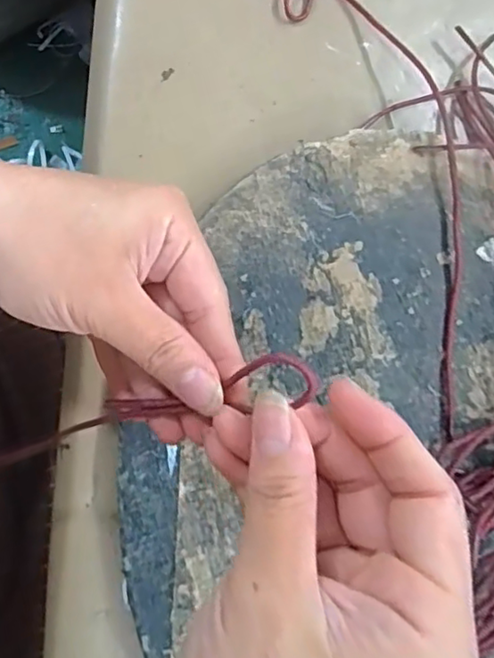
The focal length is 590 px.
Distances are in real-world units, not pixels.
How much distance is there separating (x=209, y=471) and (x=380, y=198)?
16.2cm

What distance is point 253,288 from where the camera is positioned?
1.011 ft

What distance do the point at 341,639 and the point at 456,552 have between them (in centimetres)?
4.0

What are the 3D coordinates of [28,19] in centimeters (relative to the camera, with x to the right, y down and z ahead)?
(-34.5, -49.5, 80.8)

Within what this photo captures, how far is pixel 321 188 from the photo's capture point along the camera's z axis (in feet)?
1.024

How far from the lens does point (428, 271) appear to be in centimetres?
32.6

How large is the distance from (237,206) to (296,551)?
0.168 m

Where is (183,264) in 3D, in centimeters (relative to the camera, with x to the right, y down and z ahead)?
(-2.3, -2.5, 20.9)

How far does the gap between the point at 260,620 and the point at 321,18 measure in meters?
0.290

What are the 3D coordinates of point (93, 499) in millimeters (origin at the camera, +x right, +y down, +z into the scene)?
(-78, 79, 312)

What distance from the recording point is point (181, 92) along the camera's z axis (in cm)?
30.5

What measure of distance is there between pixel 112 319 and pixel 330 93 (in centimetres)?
20.3

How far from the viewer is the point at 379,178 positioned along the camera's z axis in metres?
0.319

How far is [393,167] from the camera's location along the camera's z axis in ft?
1.048

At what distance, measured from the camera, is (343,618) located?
189mm

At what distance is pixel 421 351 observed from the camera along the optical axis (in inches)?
12.94

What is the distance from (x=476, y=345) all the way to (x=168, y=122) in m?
0.194

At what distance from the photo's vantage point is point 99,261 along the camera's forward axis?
0.625ft
